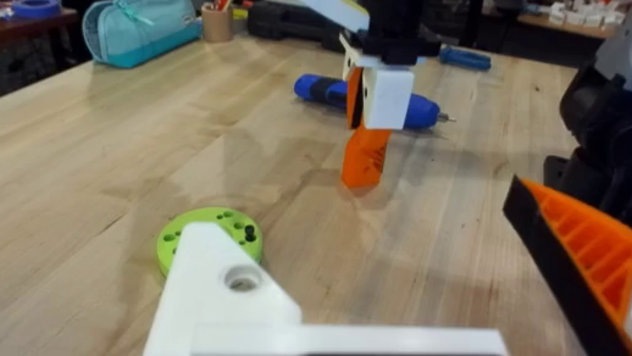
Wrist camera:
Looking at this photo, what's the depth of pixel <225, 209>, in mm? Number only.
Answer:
405
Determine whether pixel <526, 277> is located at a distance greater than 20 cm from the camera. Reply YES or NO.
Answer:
YES
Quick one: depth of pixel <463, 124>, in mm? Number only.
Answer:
631
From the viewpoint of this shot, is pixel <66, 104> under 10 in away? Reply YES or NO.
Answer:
NO
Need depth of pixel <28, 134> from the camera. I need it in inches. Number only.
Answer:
20.7
